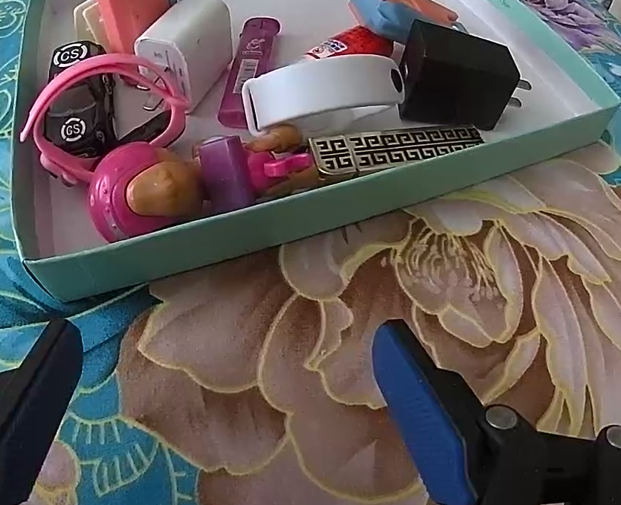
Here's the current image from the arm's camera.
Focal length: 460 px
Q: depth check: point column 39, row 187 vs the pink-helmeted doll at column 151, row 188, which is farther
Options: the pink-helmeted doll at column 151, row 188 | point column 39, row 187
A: point column 39, row 187
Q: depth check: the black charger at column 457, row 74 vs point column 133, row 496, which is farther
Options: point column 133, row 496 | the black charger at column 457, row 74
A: the black charger at column 457, row 74
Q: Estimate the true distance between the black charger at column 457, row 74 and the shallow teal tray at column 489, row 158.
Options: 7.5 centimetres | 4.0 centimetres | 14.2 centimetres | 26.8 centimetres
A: 4.0 centimetres
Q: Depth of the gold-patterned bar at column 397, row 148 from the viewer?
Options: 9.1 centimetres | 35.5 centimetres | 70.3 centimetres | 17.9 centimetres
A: 17.9 centimetres
